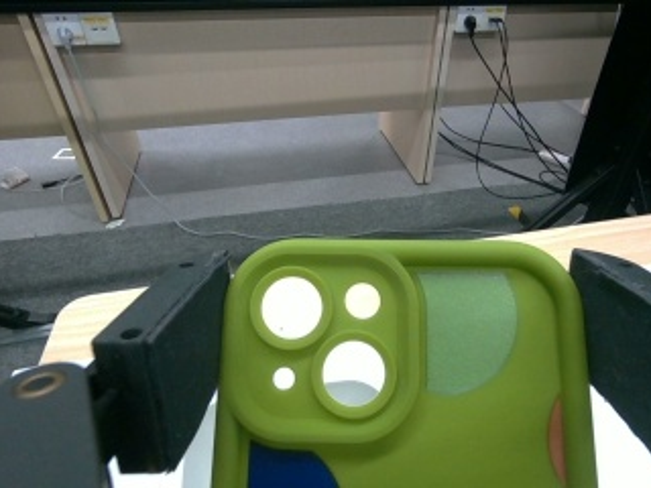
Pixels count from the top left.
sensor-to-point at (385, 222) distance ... 1.60 m.
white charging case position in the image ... No white charging case visible.
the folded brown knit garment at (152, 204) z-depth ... Not found.
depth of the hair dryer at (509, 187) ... Not found.
